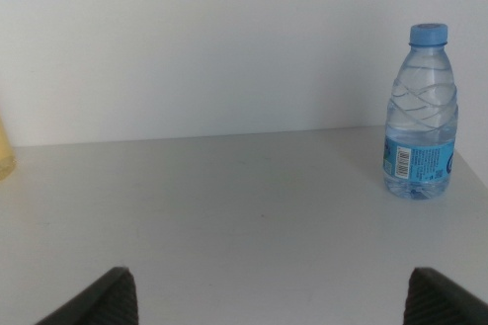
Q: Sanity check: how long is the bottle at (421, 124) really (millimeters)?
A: Around 165mm
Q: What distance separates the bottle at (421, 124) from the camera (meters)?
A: Around 0.407m
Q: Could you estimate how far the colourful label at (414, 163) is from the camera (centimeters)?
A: Around 41.9cm
